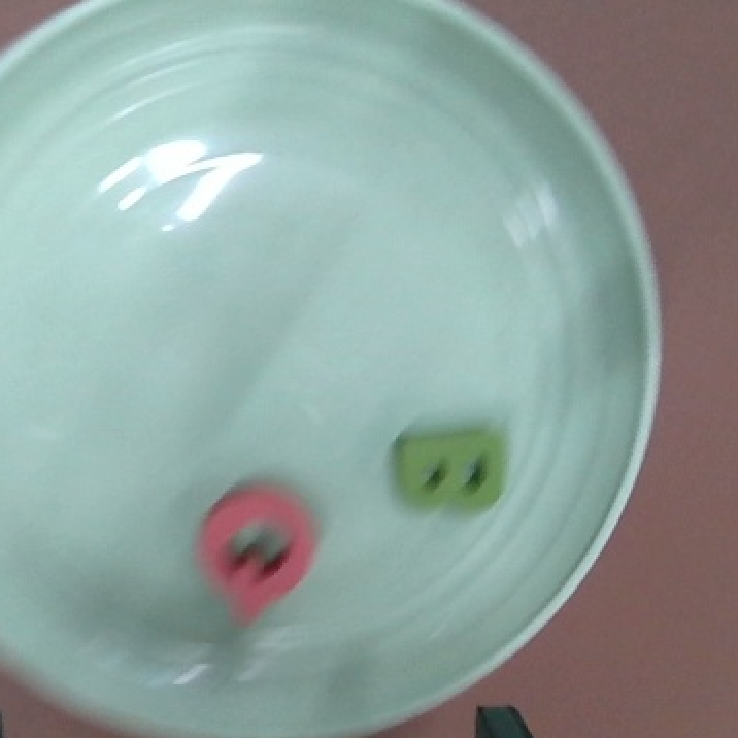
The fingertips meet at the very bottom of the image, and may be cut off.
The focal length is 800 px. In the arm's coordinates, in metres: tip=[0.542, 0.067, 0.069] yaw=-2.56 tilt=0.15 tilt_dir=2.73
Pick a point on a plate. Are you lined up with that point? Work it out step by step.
Plate: at (42, 306)
Spot straight below the gripper: (233, 585)
Error right in the image ≈ -0.047 m
Error up in the image ≈ 0.080 m
Image right, in the arm's axes = (cos(yaw), sin(yaw)) = (cos(-2.56), sin(-2.56)) = (-0.836, -0.549)
Image up, in the arm's axes = (-sin(yaw), cos(yaw)) = (0.549, -0.836)
Move = error right × image right + error up × image up = -0.047 × (-0.836, -0.549) + 0.080 × (0.549, -0.836) = (0.083, -0.041) m
Goal = tip + move = (0.542, 0.067) + (0.083, -0.041) = (0.625, 0.026) m
Distance to move = √(0.083² + (-0.041)²) = 0.093 m
Lined up (within 0.02 m)? 0.093 ≥ 0.02, so no
